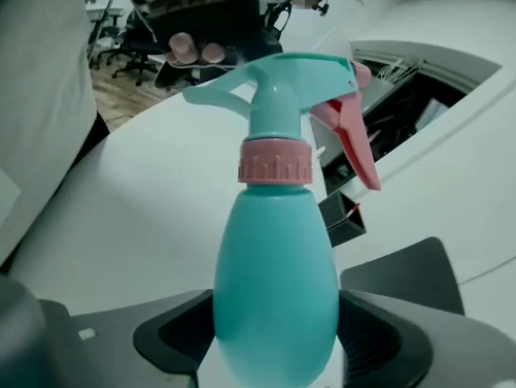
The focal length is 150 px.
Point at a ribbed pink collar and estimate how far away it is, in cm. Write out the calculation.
Location: (274, 162)
Edge pixels: (275, 137), (275, 184)
Apparent span = 184 - 137 = 47 px
Actual span ≈ 2.2 cm
Distance = focal length * actual span / apparent span = 150 * 2.2 / 47 = 7.0 cm
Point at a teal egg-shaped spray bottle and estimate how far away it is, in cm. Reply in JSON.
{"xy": [277, 285], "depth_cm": 6.7}
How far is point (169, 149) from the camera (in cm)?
27.1
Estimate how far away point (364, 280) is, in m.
0.287
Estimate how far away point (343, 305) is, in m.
0.087
